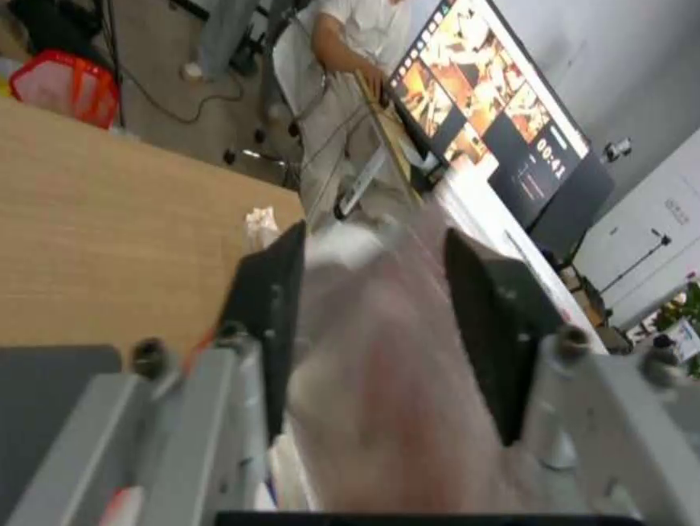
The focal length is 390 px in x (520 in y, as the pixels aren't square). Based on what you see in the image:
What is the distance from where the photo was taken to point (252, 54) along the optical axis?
2899 mm

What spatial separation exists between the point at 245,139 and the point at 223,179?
5.805 feet

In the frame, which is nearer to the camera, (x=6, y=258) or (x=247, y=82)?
(x=6, y=258)

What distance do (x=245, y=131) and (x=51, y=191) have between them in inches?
80.44

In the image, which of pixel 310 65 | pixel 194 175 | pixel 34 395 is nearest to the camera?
pixel 34 395

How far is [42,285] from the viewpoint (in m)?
0.406

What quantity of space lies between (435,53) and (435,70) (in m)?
0.038

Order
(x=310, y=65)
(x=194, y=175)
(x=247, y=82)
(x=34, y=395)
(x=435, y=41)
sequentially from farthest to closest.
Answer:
(x=247, y=82) → (x=310, y=65) → (x=435, y=41) → (x=194, y=175) → (x=34, y=395)

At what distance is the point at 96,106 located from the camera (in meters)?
1.333

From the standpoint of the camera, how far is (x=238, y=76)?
2707mm

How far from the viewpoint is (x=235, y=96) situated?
253.1 cm

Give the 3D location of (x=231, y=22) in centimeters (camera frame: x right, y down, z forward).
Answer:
(-71.5, -107.7, 230.8)

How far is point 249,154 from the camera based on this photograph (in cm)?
229.6

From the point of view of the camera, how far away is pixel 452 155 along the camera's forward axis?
132.0 centimetres

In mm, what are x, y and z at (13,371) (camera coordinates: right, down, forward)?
(-316, 76, 356)

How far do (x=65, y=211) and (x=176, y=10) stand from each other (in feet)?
8.423

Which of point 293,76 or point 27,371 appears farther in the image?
point 293,76

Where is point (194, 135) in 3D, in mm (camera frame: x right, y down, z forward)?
(-833, -507, 2057)

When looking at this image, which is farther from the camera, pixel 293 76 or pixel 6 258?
pixel 293 76

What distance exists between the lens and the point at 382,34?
1.878m

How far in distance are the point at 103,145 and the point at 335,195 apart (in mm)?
1242

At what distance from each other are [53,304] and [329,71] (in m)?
1.504

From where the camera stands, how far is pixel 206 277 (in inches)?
21.77
